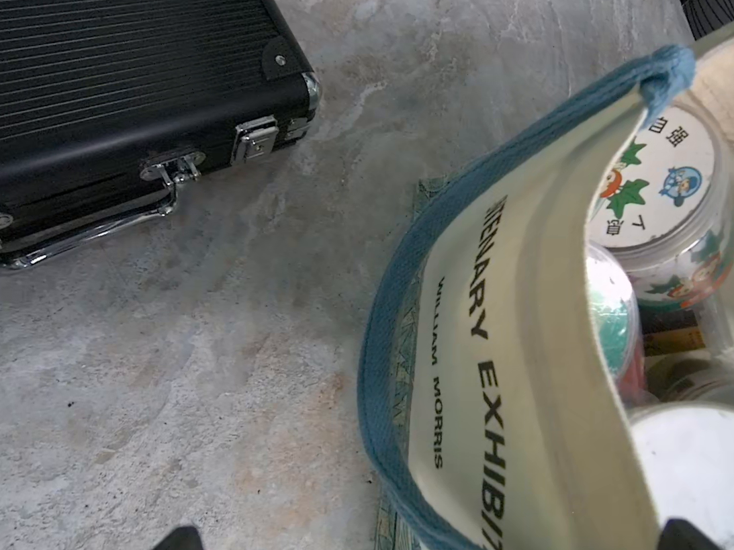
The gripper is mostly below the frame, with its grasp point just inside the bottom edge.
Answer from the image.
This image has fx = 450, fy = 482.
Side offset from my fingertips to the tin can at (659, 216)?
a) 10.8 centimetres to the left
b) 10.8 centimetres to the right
b
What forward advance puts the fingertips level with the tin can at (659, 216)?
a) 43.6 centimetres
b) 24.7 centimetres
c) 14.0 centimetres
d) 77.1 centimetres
c
